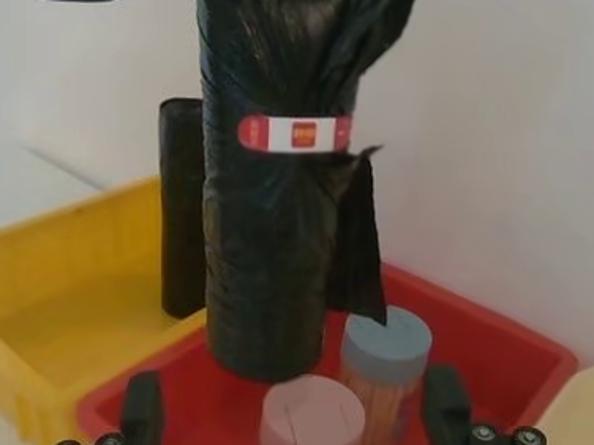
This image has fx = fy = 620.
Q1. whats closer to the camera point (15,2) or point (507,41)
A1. The closer one is point (507,41).

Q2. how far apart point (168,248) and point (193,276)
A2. Looks like 0.028 metres.

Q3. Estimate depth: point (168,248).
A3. Roughly 0.445 metres.

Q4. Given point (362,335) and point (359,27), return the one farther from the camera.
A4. Point (362,335) is the more distant one.

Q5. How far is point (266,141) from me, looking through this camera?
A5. Around 0.199 metres.

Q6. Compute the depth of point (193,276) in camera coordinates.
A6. Depth: 0.453 metres.

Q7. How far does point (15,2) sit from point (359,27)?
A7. Best guess: 0.589 metres.

